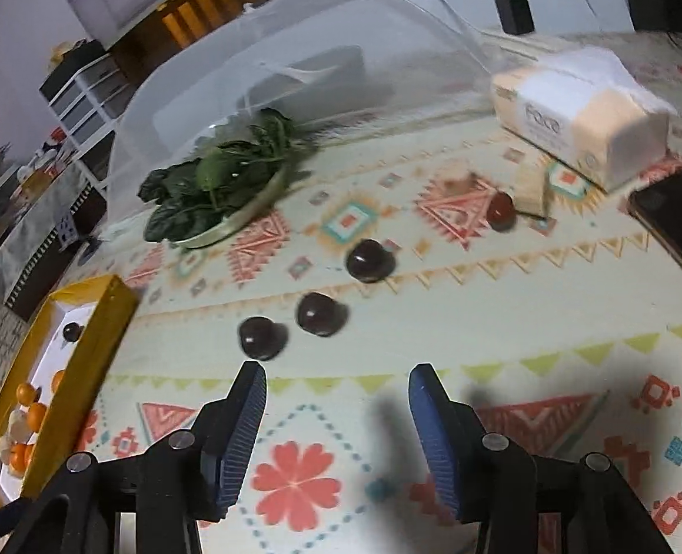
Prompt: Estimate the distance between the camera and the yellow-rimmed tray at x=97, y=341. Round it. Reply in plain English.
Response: Estimated at 30 cm.

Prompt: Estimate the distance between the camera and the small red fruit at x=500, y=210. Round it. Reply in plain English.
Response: Estimated at 22 cm.

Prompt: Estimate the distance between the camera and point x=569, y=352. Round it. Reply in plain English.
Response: Estimated at 16 cm.

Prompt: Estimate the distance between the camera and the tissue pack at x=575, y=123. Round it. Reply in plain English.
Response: Estimated at 19 cm.

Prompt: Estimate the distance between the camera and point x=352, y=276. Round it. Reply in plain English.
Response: Estimated at 26 cm.

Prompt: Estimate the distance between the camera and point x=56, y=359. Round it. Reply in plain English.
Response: Estimated at 37 cm.

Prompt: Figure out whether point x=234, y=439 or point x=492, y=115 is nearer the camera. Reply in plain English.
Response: That's point x=234, y=439.

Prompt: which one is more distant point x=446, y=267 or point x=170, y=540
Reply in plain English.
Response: Looks like point x=446, y=267.

